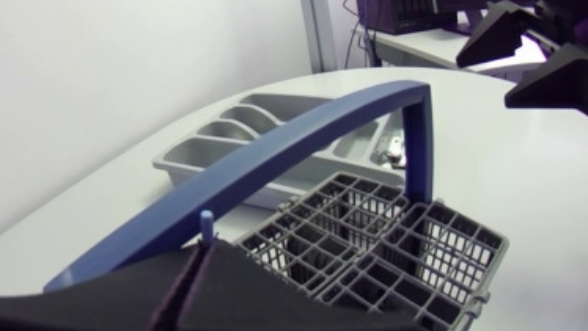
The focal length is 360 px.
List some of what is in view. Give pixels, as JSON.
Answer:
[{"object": "handle", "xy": [268, 159]}, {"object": "thin blue stick", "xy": [203, 225]}]

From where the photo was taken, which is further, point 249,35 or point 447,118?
point 249,35

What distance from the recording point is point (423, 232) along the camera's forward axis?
0.216 m

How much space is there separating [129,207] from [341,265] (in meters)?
0.403

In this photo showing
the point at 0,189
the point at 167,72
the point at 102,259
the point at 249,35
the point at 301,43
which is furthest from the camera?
the point at 301,43

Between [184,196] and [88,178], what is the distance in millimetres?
604

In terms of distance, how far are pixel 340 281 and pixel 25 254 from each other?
18.68 inches

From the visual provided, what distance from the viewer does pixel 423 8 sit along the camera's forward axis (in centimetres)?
125.3

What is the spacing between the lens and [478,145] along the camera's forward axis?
1.698 ft

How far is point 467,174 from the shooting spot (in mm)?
457

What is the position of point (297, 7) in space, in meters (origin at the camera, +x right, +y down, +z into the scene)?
(0.033, -0.581, 1.227)

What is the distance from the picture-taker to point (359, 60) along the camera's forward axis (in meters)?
1.522

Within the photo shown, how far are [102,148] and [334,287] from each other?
2.071 feet

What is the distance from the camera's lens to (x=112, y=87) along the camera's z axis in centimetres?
64.9

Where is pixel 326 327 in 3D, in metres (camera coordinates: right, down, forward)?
(0.005, 0.020, 0.041)

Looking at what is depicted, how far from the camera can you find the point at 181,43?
2.599ft

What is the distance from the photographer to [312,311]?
5.0cm
